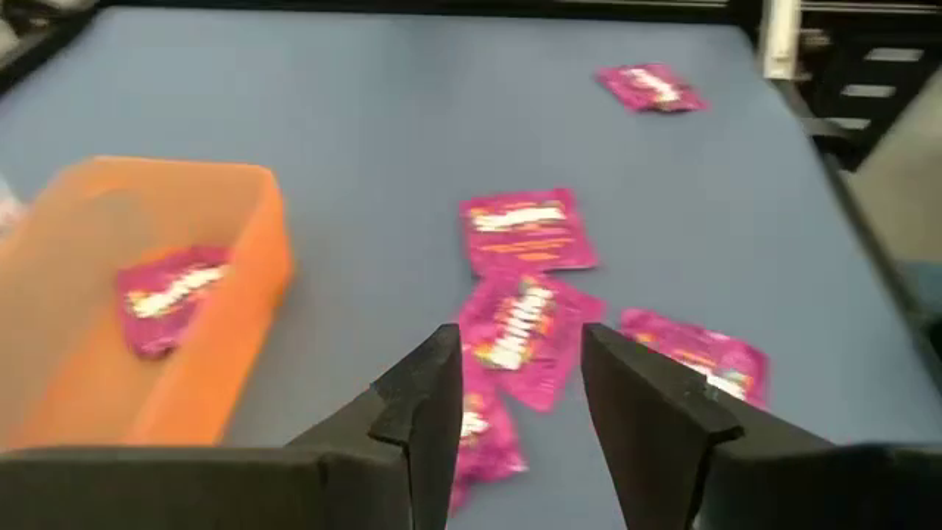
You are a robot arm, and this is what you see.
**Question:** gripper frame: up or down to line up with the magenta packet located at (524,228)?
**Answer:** down

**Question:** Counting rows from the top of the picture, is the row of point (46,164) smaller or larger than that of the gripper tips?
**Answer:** smaller

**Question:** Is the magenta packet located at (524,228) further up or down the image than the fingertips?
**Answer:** up

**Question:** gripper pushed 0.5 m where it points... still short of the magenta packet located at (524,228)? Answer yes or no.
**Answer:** no

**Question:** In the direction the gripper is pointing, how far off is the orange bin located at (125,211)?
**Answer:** approx. 19.3 cm

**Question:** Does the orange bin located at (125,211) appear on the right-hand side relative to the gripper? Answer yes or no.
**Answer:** no

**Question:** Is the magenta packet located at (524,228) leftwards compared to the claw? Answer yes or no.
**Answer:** no

